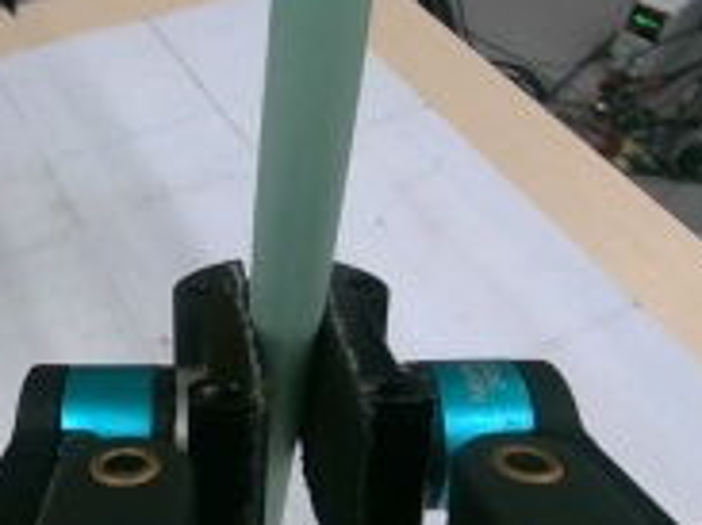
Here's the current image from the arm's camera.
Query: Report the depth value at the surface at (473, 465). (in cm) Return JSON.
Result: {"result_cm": 7.2}
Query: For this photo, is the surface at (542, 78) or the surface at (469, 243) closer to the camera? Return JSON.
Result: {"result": "surface at (469, 243)"}
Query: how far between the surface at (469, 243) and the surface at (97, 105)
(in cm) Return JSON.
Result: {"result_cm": 27.0}
